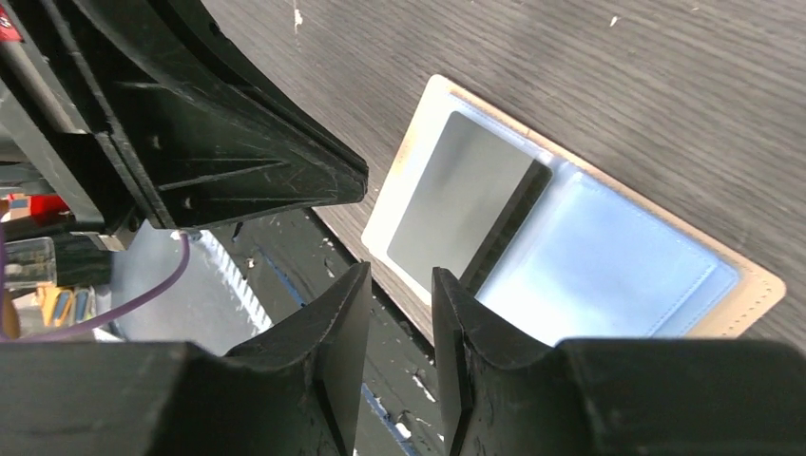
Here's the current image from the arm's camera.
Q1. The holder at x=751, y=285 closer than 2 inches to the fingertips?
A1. no

